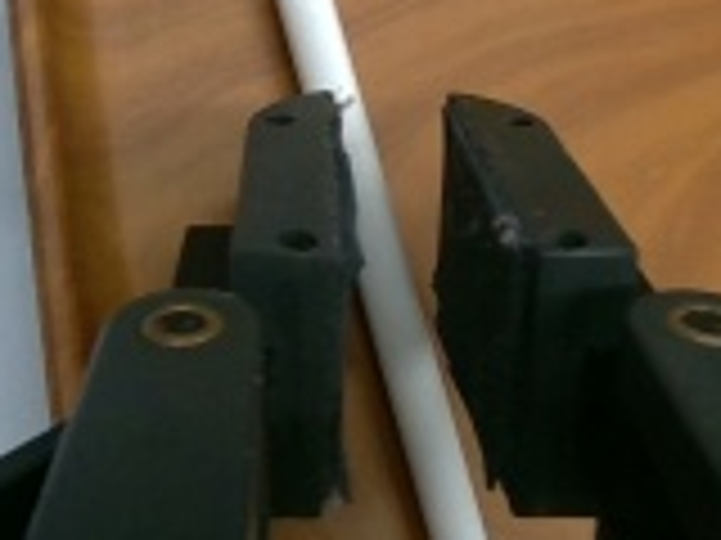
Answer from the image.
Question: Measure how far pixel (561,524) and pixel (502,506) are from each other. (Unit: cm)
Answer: approx. 0.8 cm

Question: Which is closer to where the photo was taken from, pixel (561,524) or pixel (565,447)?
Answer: pixel (565,447)

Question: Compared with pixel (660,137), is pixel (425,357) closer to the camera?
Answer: yep

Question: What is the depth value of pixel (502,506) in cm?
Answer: approx. 11.2 cm

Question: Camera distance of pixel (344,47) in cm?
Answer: approx. 11.4 cm

